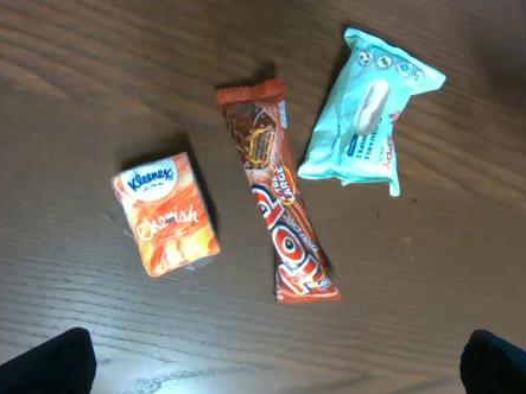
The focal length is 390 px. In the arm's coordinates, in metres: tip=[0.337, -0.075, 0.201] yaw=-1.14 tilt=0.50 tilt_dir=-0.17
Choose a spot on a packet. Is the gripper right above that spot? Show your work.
Packet: pixel (384, 76)
Going straight down, the gripper lands at: (200, 252)
Offset right in the image: about 0.131 m
Offset up in the image: about 0.127 m
Image right, in the arm's axes = (cos(yaw), sin(yaw)) = (cos(-1.14), sin(-1.14)) = (0.418, -0.909)
Image up, in the arm's axes = (-sin(yaw), cos(yaw)) = (0.909, 0.418)
Move = offset right * image right + offset up * image up = 0.131 * (0.418, -0.909) + 0.127 * (0.909, 0.418) = (0.170, -0.066) m
Target = tip + move = (0.337, -0.075) + (0.170, -0.066) = (0.507, -0.141) m
Distance to move = sqrt(0.170^2 + (-0.066)^2) = 0.182 m
Lined up (within 0.02 m)? 0.182 >= 0.02, so no
